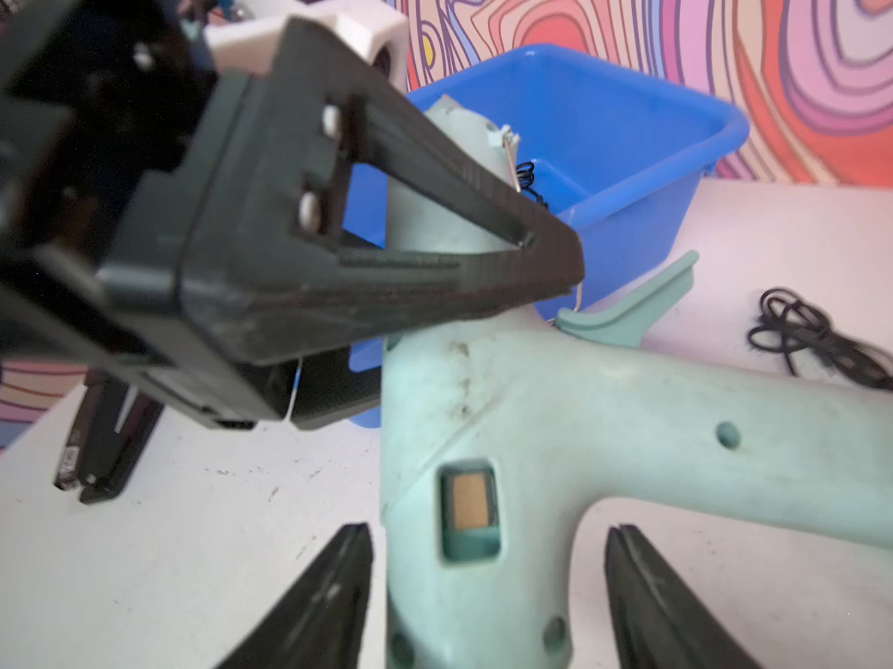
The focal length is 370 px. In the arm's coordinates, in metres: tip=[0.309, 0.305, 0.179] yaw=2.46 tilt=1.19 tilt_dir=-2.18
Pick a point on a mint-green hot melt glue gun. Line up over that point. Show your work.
Mint-green hot melt glue gun: pixel (557, 406)
Spot straight below the gripper: (498, 547)
Offset right in the picture: about 0.018 m
Offset up in the picture: about 0.017 m
Picture right, in the arm's axes = (cos(yaw), sin(yaw)) = (cos(2.46), sin(2.46)) = (-0.777, 0.630)
Picture up, in the arm's axes = (-sin(yaw), cos(yaw)) = (-0.630, -0.777)
Move = offset right * picture right + offset up * picture up = 0.018 * (-0.777, 0.630) + 0.017 * (-0.630, -0.777) = (-0.025, -0.002) m
New position = tip + move = (0.309, 0.305) + (-0.025, -0.002) = (0.284, 0.303) m
Length of the move = sqrt((-0.025)^2 + (-0.002)^2) = 0.025 m
Lined up before moving (within 0.02 m)? 0.025 >= 0.02, so no
